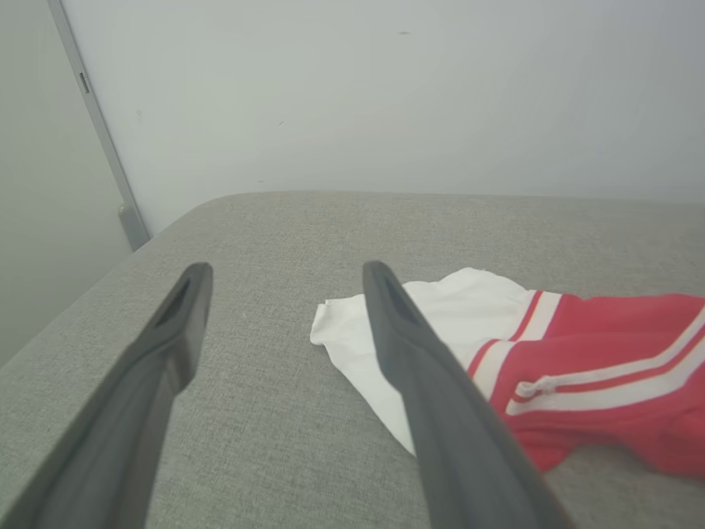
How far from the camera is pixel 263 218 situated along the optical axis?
1.423 ft

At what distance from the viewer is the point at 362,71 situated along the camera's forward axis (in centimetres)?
57.4

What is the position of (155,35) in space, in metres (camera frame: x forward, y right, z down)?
(0.598, -0.341, -0.400)

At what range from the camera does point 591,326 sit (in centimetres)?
24.1

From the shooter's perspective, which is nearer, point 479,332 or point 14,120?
point 479,332

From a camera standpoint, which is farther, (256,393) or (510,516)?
(256,393)

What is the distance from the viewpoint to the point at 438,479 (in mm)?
64

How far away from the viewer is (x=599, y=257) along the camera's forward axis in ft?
1.05

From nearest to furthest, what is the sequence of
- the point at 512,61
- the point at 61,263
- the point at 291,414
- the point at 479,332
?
1. the point at 291,414
2. the point at 479,332
3. the point at 512,61
4. the point at 61,263

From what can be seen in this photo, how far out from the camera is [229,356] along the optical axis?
256 mm

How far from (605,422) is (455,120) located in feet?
1.67

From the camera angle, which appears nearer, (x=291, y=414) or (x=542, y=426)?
(x=542, y=426)

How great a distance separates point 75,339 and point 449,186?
1.855 feet

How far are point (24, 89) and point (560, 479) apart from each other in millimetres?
838

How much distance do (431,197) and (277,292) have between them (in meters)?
0.23

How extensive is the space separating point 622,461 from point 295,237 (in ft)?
0.96

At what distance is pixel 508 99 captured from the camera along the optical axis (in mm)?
558

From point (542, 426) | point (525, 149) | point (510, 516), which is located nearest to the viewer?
point (510, 516)

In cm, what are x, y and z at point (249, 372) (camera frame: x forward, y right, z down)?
(24.5, -6.8, 7.1)

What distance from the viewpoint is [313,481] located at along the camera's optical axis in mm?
191

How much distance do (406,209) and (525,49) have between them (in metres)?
0.30

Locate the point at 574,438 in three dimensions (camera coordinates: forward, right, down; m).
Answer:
(0.182, 0.098, 0.077)

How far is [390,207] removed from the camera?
1.413ft
